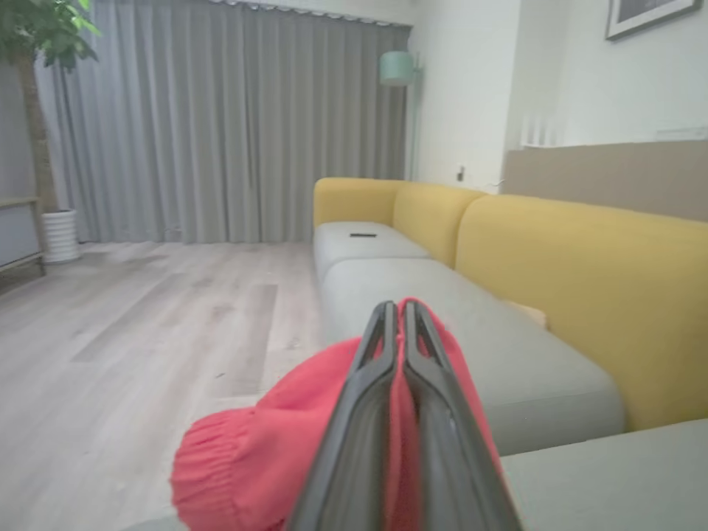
is the camera less than 5.5 feet away from point 60,138

No

How far off is point 411,91 from point 206,40?

Approximately 6.0 feet

nearer the camera? point 411,91 or point 245,377

Point 245,377

Estimate the distance between the camera and point 555,257.

Approximately 3.3 feet

